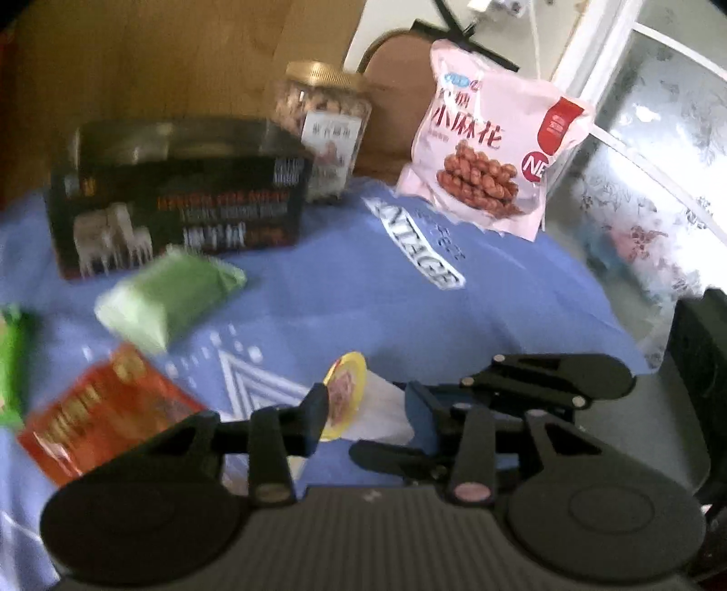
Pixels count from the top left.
Operator: The blue cloth seen at column 364, row 309 is how far from the pink snack bag seen at column 491, row 155? Round it.
Robot: 0.28 m.
Operator: Estimate depth: the open black box seen at column 182, row 200. Round it.
Robot: 0.19 m.
Operator: Checking: how far is the blue cloth seen at column 364, row 309 from my camera right now? Round it.
Robot: 0.24 m.
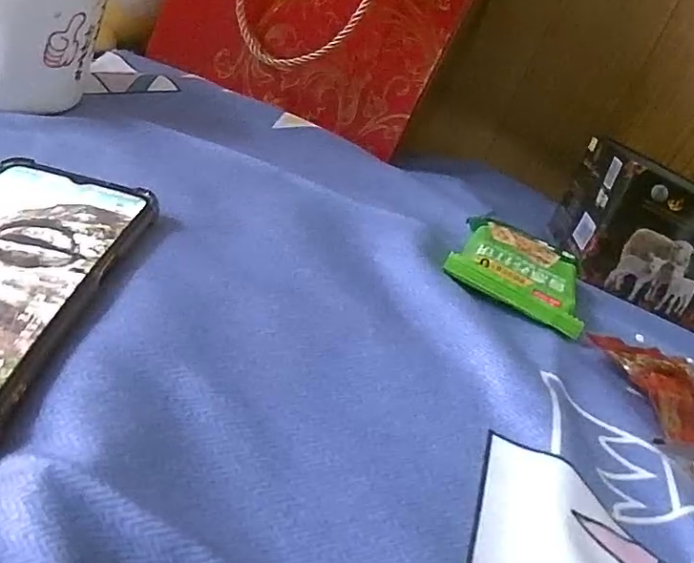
Operator: The table seen at column 264, row 311 is how far from the spot at pixel column 111, row 310? Round it.
Robot: 0.06 m.
Operator: Estimate depth: the spot at pixel column 3, row 492. Round it.
Robot: 0.15 m.
Operator: Checking: how far is the table seen at column 264, row 311 from my camera right now? Round it.
Robot: 0.26 m.
